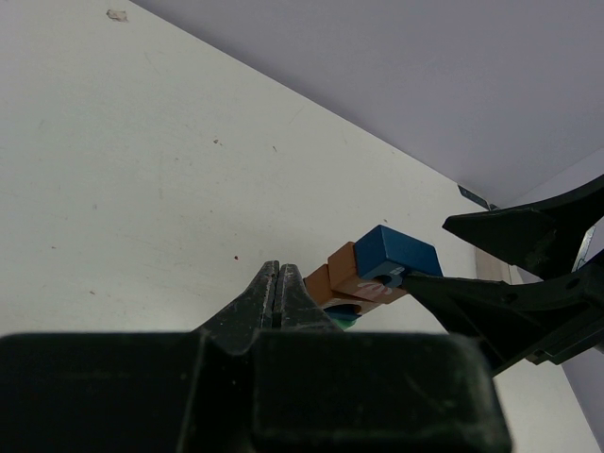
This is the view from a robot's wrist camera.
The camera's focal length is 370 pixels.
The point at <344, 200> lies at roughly 54.7cm from the camera.
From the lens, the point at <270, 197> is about 46.1cm away.
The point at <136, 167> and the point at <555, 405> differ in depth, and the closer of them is the point at <136, 167>.
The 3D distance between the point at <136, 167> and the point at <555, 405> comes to 68.9cm.
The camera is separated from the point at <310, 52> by 59.4cm.
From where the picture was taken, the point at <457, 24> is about 56.0cm away.
